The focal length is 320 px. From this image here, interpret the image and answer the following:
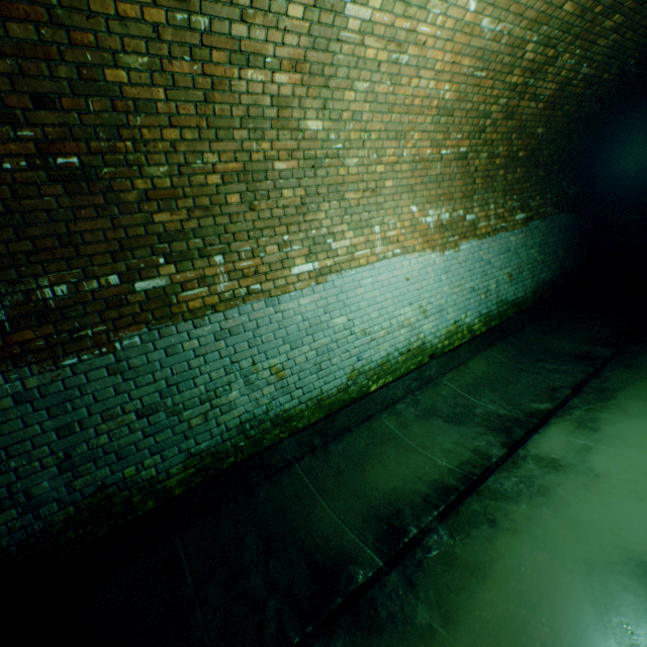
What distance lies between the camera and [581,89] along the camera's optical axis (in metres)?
5.82

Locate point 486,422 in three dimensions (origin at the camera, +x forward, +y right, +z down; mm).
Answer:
(3967, 2002, 1209)

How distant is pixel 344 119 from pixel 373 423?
3552 millimetres

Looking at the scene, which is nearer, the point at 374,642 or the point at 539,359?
the point at 374,642

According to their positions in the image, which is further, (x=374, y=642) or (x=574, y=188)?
(x=574, y=188)

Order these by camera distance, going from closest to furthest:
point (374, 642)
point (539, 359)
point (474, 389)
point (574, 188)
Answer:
point (374, 642), point (474, 389), point (539, 359), point (574, 188)

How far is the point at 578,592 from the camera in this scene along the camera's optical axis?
209cm

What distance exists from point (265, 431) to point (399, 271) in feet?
9.21

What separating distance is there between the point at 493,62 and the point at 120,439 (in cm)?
612

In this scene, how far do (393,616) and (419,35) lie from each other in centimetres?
519

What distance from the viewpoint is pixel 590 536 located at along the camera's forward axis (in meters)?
2.43

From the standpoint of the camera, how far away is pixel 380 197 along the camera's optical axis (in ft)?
14.2

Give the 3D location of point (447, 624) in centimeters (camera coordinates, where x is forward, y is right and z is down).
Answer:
(211, 81, 196)

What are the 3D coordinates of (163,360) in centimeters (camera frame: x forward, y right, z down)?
(303, -150, 35)

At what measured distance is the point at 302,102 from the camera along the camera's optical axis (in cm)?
322

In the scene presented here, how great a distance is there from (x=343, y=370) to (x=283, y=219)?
1956mm

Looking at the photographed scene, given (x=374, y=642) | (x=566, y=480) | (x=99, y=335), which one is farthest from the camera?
(x=566, y=480)

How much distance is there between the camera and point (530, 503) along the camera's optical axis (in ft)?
9.33

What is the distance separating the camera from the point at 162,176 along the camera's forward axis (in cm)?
283

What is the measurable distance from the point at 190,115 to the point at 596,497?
4722mm

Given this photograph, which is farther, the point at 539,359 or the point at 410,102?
the point at 539,359

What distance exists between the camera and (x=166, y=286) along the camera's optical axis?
9.91 feet

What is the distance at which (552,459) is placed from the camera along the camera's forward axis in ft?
10.8
